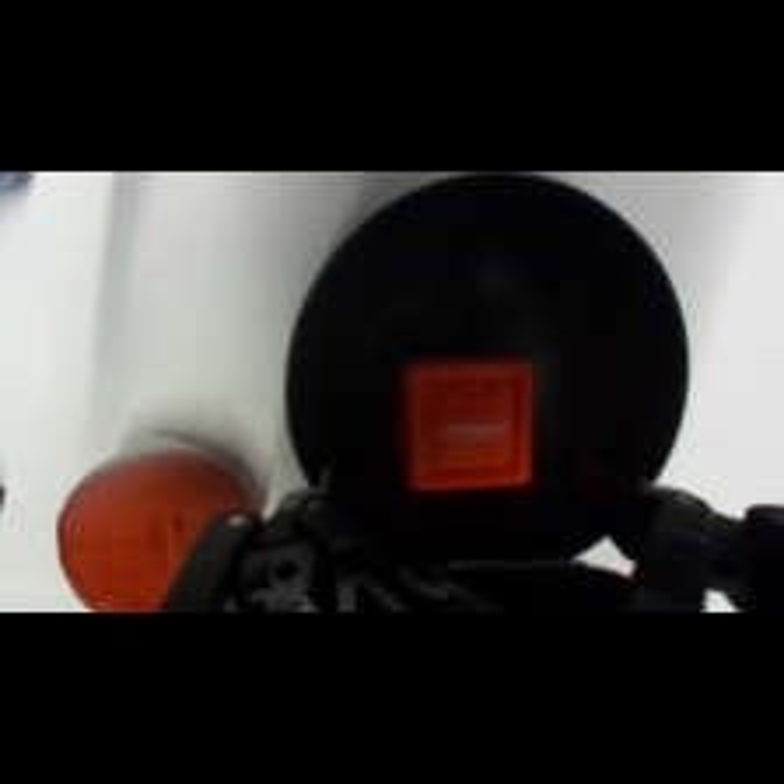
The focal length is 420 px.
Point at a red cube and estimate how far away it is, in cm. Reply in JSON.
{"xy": [463, 428], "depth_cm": 17.8}
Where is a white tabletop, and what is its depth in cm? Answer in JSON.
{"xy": [176, 299], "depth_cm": 21.6}
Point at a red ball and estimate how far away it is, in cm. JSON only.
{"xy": [141, 526], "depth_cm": 16.6}
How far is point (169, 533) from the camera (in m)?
0.169
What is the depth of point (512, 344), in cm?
23.2
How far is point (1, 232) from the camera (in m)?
0.204
